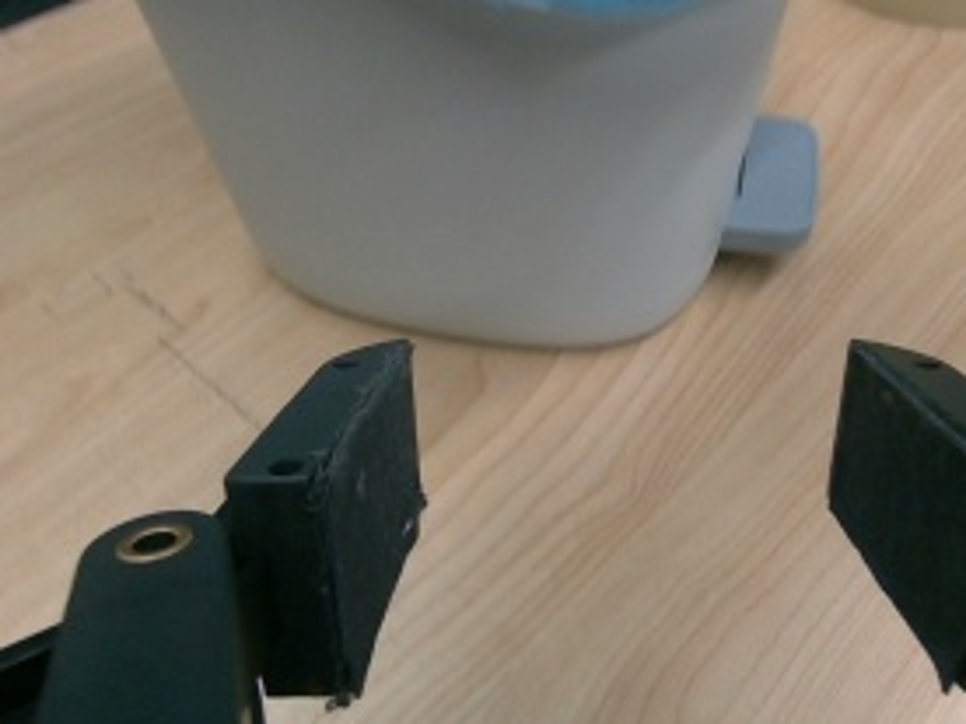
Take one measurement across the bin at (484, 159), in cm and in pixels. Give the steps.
True size ≈ 20.8 cm
Opposite edges: (222, 173), (817, 173)
Size in pixels = 817 − 222 = 595 px
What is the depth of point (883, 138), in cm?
34.4
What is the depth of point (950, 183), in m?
0.326
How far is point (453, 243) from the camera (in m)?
0.236
